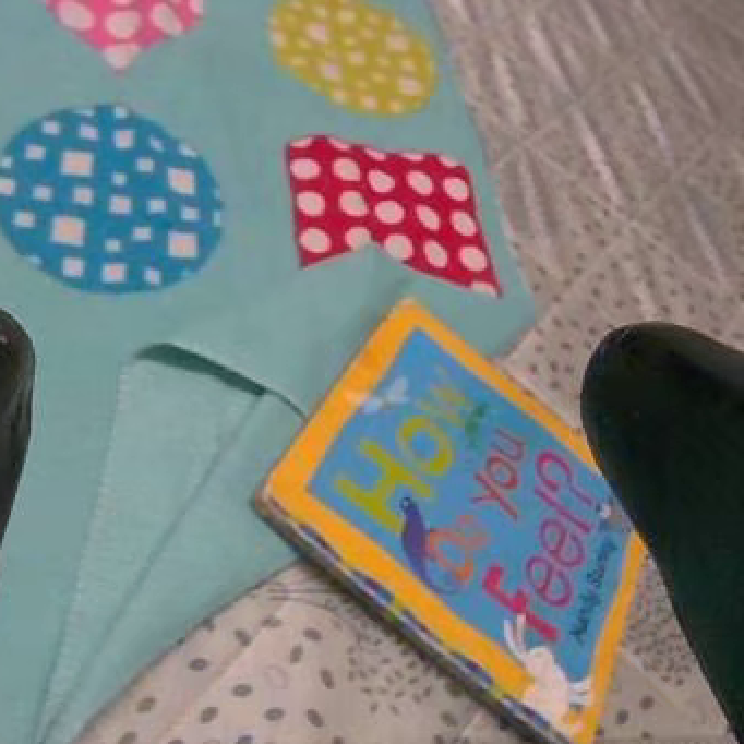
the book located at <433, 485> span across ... 18.0 cm.
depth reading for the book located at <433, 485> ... 42.9 cm.
